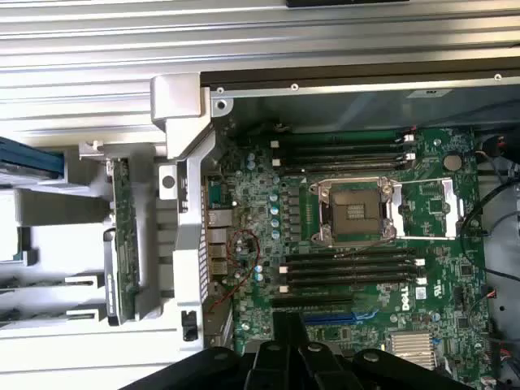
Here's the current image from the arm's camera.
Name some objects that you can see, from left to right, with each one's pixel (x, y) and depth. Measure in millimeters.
- blue plastic part: [15, 156]; 278 mm
- black plastic part: [188, 319]; 208 mm
- black plastic part: [281, 301]; 350 mm
- black plastic part: [337, 262]; 356 mm
- blue plastic part: [352, 318]; 346 mm
- green motherboard: [354, 233]; 359 mm
- black plastic part: [366, 253]; 357 mm
- silver heatsink: [417, 348]; 345 mm
- black cable: [478, 206]; 347 mm

